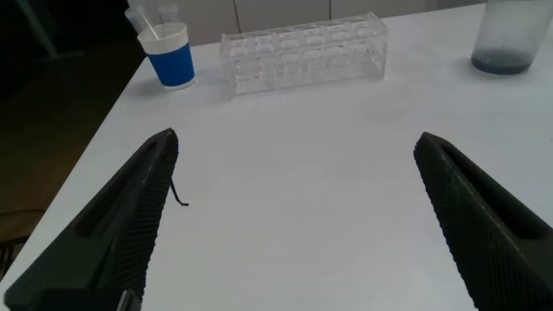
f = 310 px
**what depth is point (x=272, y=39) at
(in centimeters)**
47.0 cm

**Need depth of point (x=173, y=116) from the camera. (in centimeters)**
46.0 cm

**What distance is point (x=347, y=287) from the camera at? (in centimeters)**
24.7 cm

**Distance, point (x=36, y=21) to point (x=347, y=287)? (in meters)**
3.883 m

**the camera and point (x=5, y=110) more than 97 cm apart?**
yep

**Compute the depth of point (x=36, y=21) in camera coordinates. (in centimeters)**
293.7 cm

